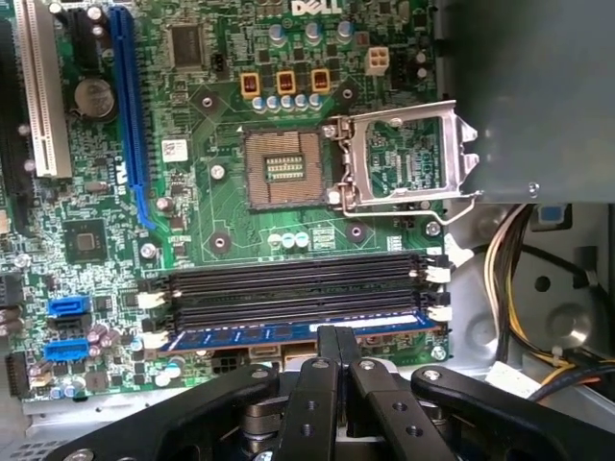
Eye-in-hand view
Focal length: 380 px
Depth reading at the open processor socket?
roughly 8.1 inches
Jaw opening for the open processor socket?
roughly 1.6 inches
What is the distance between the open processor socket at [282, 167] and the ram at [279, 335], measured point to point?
roughly 3.5 inches
